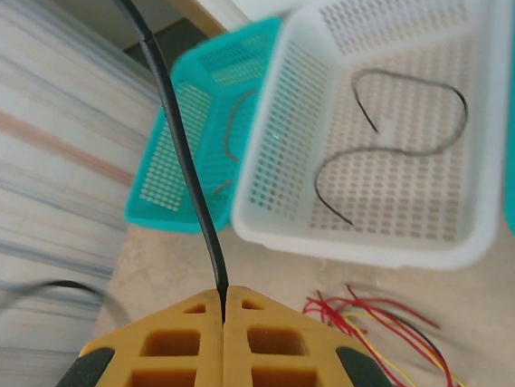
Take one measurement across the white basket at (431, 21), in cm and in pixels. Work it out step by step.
True span ≈ 27.4 cm
Edge pixels: (261, 99), (505, 119)
Span in the image = √((505 − 261)² + (119 − 99)²) = 245 px
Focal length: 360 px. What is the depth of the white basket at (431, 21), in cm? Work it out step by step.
Distance = focal length × true span / span in the image = 360 × 27.4 / 245 = 40.3 cm
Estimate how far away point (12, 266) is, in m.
0.699
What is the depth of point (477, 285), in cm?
33.3
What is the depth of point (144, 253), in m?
0.723
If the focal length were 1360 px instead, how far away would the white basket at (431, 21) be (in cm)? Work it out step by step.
Distance = focal length × true span / span in the image = 1360 × 27.4 / 245 = 152.1 cm
